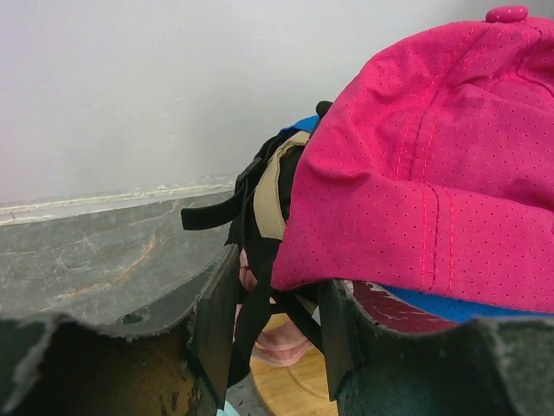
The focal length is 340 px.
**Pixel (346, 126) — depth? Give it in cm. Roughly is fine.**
Roughly 13 cm.

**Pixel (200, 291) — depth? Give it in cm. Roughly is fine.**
Roughly 9 cm.

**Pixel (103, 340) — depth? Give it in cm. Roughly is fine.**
Roughly 4 cm.

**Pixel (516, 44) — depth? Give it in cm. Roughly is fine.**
Roughly 13 cm.

